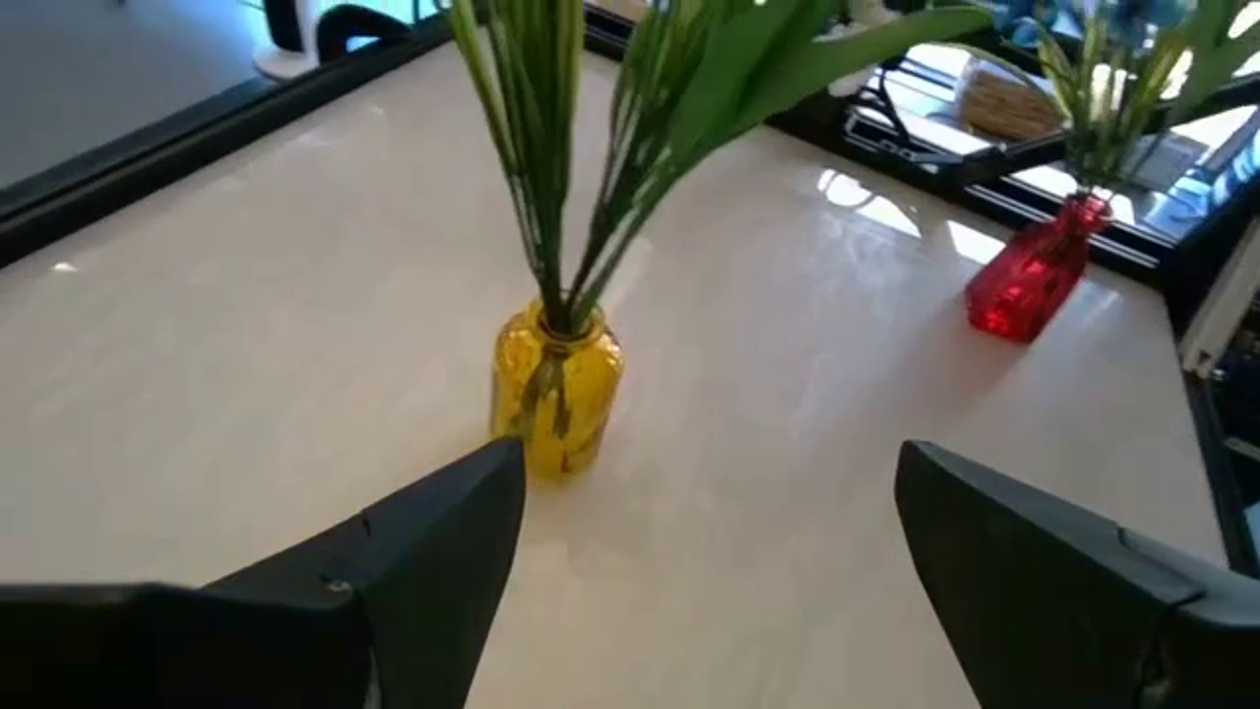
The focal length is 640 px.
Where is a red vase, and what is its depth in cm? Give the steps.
Location: (1024, 286)
Edge pixels: (986, 332), (1093, 193)
Apparent size = √((1093 − 986)² + (332 − 193)²) = 175 px
Actual size ≈ 12.7 cm
Distance from the camera = focal length × actual size ÷ apparent size = 640 × 12.7 ÷ 175 = 46.4 cm
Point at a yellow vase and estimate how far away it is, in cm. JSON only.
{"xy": [558, 394], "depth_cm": 30.0}
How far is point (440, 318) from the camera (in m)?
0.406
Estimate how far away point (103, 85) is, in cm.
196.2
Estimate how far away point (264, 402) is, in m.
0.340
